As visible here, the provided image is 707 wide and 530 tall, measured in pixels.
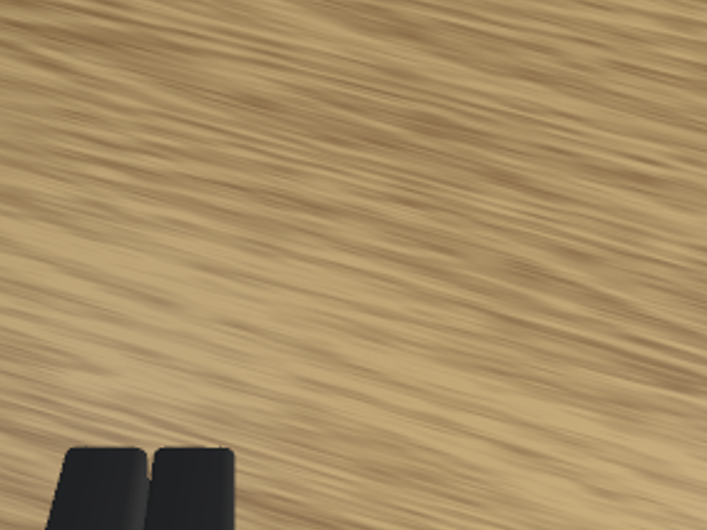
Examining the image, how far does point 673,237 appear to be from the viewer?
0.483 ft

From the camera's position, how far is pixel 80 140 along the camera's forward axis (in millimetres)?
137

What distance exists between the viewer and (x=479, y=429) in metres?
0.143

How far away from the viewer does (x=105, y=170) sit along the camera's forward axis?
5.39 inches

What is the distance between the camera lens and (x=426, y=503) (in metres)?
0.142

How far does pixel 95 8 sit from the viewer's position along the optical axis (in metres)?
0.137

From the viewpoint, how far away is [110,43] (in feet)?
0.450

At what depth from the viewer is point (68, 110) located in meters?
0.136
